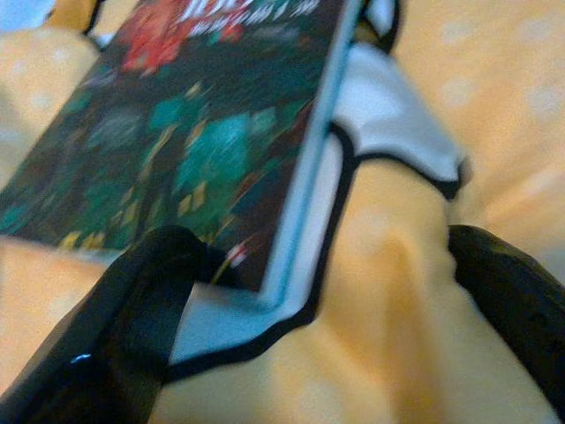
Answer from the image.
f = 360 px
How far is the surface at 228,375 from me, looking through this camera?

8.3cm

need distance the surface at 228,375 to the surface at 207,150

6.5cm

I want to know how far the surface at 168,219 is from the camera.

10.7cm

